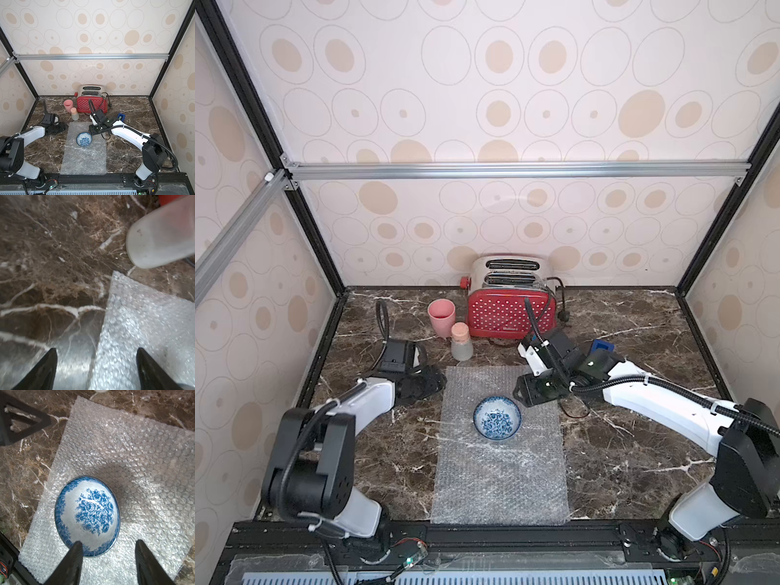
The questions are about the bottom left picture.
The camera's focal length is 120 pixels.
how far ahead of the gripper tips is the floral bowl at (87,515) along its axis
Roughly 108 millimetres.
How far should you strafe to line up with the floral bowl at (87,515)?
Roughly 42 millimetres left for the floral bowl at (87,515).
